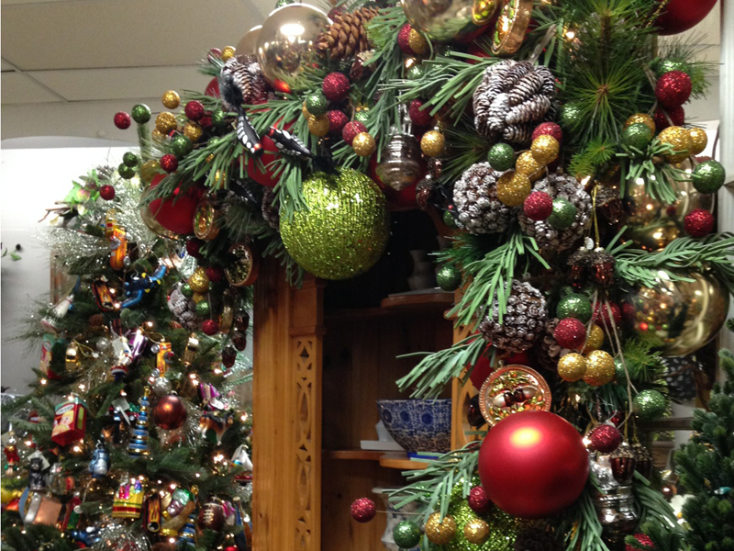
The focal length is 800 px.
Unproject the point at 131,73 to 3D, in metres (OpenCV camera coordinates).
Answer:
(-0.84, -0.72, 2.86)

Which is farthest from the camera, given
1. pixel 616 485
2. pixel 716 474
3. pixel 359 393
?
pixel 359 393

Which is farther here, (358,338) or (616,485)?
(358,338)

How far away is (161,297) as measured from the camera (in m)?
2.70

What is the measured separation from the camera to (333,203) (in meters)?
1.27

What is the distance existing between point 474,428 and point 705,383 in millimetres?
346

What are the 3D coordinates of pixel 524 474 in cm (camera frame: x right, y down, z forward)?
(17, 22, 89)

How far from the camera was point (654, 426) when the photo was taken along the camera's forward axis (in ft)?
3.47

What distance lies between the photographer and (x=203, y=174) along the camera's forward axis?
4.71 feet

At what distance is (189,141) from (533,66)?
0.68 meters

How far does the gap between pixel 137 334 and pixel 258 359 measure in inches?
41.8

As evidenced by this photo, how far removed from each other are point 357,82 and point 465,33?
0.83ft

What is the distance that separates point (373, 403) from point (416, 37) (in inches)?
33.7

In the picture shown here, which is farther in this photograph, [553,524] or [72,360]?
[72,360]

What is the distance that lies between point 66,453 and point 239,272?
146 cm

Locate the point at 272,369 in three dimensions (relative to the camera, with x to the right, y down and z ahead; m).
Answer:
(-0.19, 0.19, 1.59)

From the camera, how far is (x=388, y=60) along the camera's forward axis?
1.23 m

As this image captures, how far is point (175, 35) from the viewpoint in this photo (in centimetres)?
255

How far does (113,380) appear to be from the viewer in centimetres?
260

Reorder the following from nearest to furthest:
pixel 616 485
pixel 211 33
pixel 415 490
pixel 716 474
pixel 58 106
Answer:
pixel 716 474 → pixel 616 485 → pixel 415 490 → pixel 211 33 → pixel 58 106

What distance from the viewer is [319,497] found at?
5.00 feet

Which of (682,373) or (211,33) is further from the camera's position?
(211,33)

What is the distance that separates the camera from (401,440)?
4.87ft
